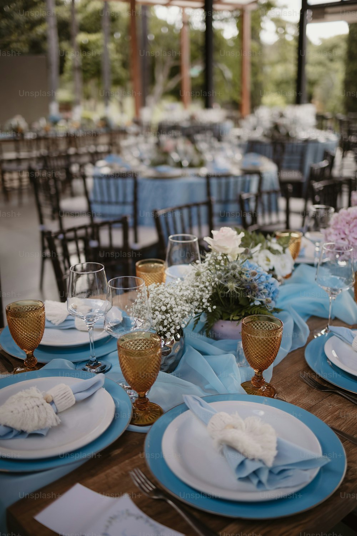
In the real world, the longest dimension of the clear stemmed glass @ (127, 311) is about 9 in.
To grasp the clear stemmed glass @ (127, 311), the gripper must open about 3 in.
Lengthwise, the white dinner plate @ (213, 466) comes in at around 10 in.
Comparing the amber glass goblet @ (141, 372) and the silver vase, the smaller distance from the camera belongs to the amber glass goblet.
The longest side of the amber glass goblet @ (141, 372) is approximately 6 in.
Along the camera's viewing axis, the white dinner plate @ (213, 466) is 44 in out.
